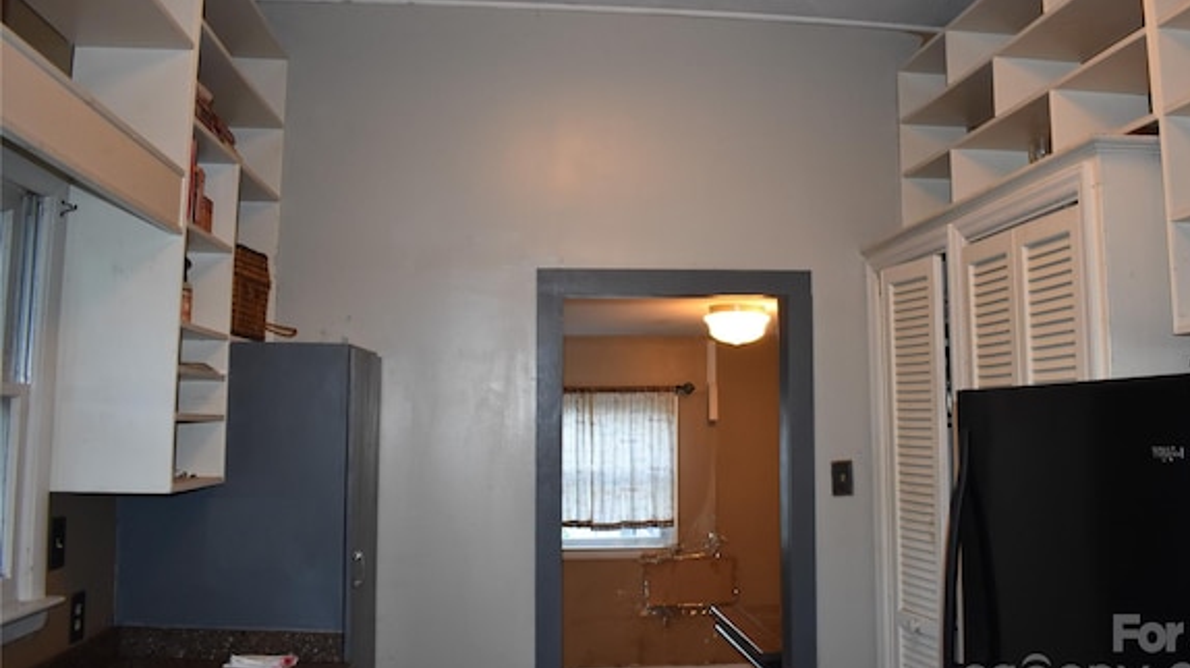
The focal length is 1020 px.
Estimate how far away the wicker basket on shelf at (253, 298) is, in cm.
273.8
